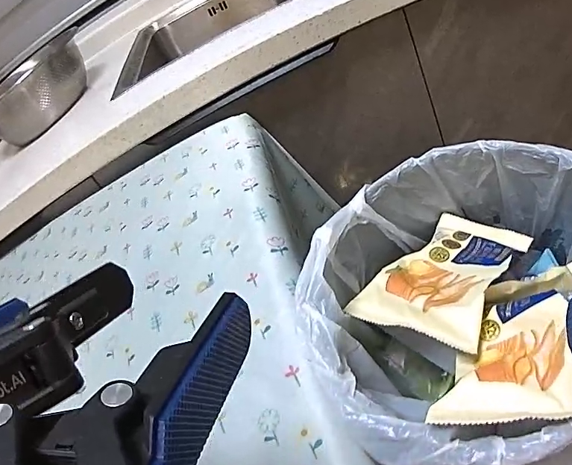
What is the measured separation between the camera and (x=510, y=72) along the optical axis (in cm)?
66.7

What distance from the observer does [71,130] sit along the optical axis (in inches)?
27.08

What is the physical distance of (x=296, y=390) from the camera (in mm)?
286

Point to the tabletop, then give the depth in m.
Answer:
[198, 236], 0.448 m

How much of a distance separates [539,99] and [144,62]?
748 mm

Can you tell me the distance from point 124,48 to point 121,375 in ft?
2.573

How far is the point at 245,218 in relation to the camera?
42.8 centimetres

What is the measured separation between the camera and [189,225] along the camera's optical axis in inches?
18.31

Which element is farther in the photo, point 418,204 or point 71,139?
point 71,139

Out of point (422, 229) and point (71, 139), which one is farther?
point (71, 139)

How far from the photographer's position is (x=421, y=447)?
8.89 inches

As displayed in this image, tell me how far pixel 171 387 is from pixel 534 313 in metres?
0.243

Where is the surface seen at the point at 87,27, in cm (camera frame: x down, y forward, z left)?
(-48.8, 102.9, 54.0)

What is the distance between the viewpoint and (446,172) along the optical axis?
365mm

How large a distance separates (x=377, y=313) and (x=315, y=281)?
0.052 meters

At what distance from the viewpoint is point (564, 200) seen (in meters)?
0.329

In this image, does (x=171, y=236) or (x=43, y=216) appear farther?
(x=43, y=216)

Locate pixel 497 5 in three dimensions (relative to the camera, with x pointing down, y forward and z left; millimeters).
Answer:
(-343, 583, -306)
